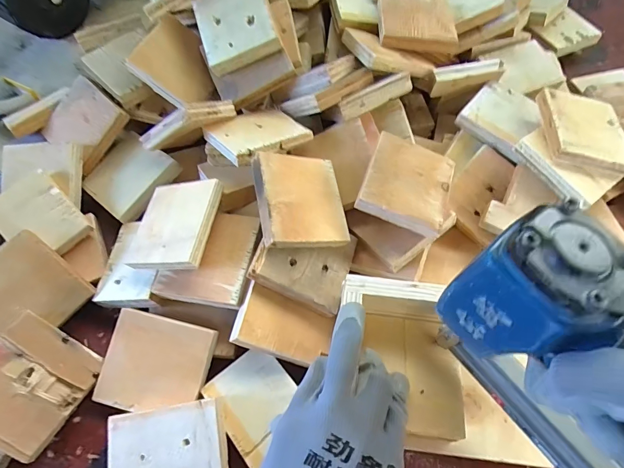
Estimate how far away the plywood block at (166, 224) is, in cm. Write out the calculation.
Opposite edges: (123, 262), (221, 183)
True size: about 12.3 cm
Size in pixels = sqrt((221 - 123)^2 + (262 - 183)^2) = 126 px
Focal length: about 380 px
Distance from the camera = focal length * true size / size in pixels = 380 * 12.3 / 126 = 37.1 cm
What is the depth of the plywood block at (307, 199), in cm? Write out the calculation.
Opposite edges: (256, 199), (341, 199)
True size: about 8.2 cm
Size in pixels = 341 - 256 = 85 px
Distance from the camera = focal length * true size / size in pixels = 380 * 8.2 / 85 = 36.7 cm
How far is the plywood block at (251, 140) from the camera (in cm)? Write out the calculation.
Opposite edges: (203, 129), (313, 137)
True size: about 11.9 cm
Size in pixels = sqrt((313 - 203)^2 + (137 - 129)^2) = 110 px
Distance from the camera = focal length * true size / size in pixels = 380 * 11.9 / 110 = 41.1 cm
